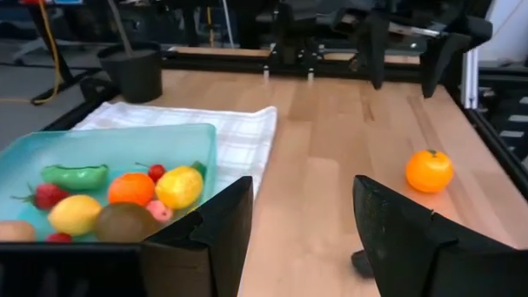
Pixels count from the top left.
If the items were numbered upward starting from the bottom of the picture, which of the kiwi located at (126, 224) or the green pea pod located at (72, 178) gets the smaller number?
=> The kiwi
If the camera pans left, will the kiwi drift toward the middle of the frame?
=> Yes
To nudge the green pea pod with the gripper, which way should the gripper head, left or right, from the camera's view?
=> Left
